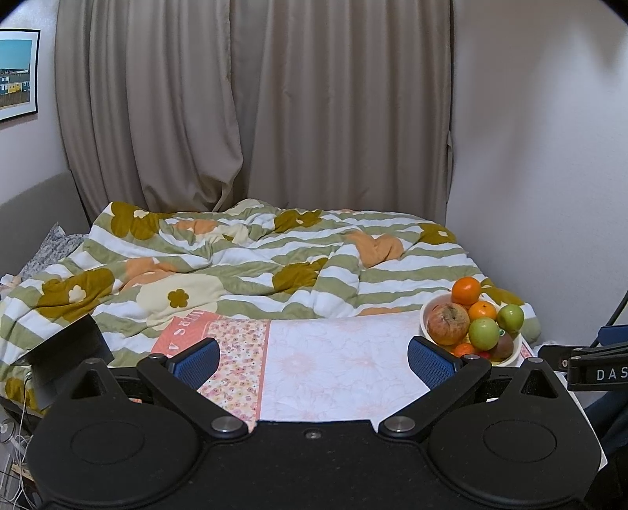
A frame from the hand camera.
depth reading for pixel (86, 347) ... 65 cm
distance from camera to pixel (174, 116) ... 117 cm
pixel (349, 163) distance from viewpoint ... 144 cm
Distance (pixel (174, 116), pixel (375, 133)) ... 101 cm
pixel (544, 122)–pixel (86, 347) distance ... 163 cm
